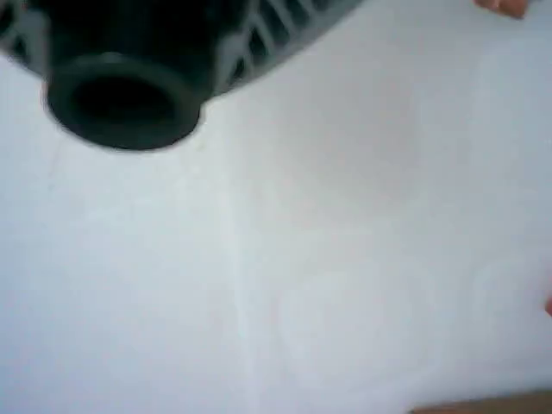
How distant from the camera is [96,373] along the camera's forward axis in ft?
0.771

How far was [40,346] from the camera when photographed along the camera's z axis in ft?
0.803

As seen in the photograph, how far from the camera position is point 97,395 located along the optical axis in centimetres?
23.0

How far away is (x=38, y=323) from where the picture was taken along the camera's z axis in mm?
251

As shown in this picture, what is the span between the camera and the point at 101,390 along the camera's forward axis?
0.231 m

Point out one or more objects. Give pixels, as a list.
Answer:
- black sleeve (121, 108)

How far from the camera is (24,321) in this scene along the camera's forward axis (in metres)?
0.252

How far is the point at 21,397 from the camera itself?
23.2 centimetres

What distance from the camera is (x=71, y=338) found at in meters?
0.245
